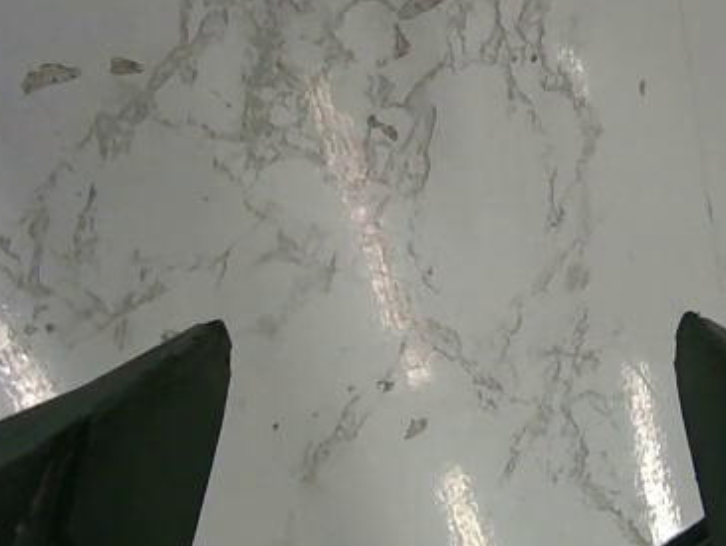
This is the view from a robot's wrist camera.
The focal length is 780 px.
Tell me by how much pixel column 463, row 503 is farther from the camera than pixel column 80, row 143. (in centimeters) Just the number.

9.3

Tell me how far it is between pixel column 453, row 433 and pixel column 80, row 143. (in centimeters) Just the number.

18.2

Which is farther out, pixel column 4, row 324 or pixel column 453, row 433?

pixel column 453, row 433

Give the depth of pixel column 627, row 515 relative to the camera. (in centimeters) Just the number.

38.0

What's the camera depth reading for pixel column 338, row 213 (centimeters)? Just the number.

28.1

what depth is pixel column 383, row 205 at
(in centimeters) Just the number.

28.7

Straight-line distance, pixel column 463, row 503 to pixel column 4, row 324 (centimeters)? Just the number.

19.4

